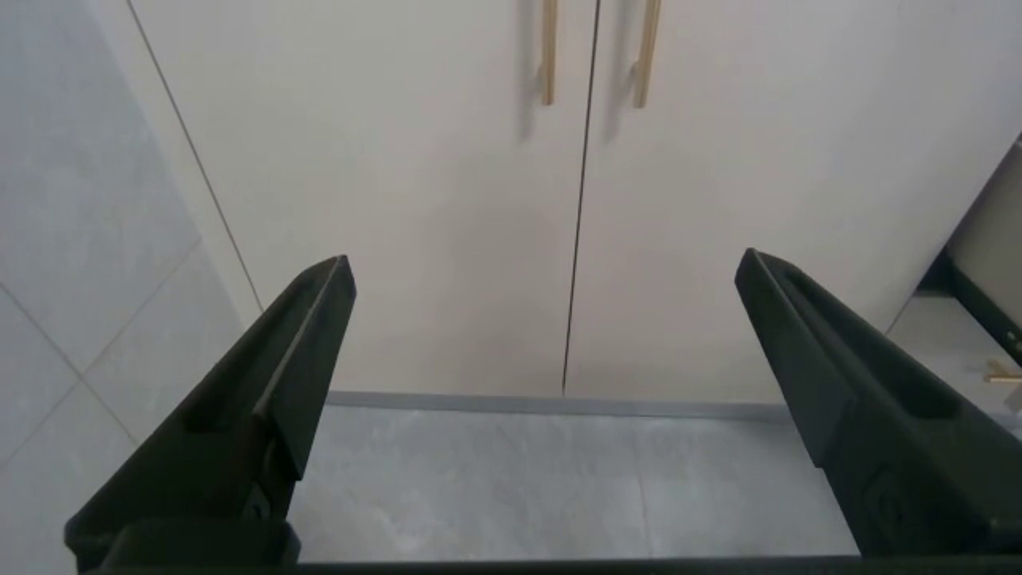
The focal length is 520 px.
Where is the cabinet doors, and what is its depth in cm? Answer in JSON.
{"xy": [720, 208], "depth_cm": 54.4}
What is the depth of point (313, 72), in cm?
47.4
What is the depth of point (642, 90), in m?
0.444
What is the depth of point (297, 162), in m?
0.536
